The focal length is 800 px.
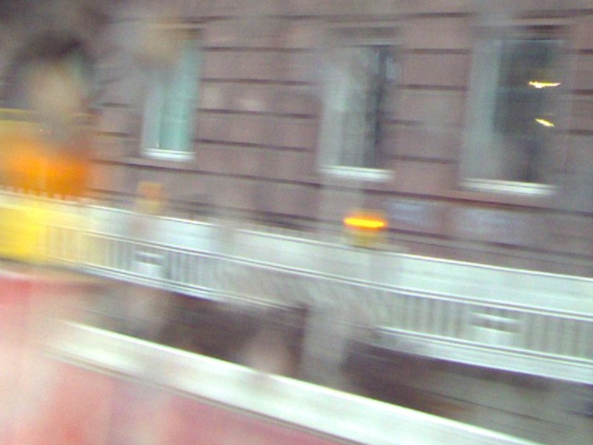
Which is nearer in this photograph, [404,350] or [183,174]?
[404,350]

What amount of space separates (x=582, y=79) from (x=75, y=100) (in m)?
9.05

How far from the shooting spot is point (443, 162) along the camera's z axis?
31.6ft

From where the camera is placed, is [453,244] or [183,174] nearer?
[453,244]

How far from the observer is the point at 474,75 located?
9.46 metres

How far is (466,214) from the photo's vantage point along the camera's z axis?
9.39m

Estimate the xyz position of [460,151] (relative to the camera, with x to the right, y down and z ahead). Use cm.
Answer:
(198, -82, 954)

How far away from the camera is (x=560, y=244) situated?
8771 millimetres

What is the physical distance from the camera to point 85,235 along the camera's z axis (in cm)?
210

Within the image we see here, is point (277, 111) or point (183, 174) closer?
point (277, 111)

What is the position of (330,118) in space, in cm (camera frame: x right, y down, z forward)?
(48, -134, 1078)

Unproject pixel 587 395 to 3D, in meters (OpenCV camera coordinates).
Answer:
(2.55, 1.45, 6.84)

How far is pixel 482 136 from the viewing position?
965cm

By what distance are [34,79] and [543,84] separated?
8.93 meters

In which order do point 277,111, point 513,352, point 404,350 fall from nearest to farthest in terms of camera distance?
point 404,350 → point 513,352 → point 277,111

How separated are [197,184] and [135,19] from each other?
9.37ft

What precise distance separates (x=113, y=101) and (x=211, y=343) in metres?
7.02

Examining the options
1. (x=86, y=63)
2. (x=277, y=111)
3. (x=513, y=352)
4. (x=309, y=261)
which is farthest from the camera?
(x=86, y=63)

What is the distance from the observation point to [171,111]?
42.2 ft

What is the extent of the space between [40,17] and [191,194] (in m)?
4.29

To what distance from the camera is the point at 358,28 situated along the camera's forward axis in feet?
20.1

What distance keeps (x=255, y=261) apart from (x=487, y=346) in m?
2.67

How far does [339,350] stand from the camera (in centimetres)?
645
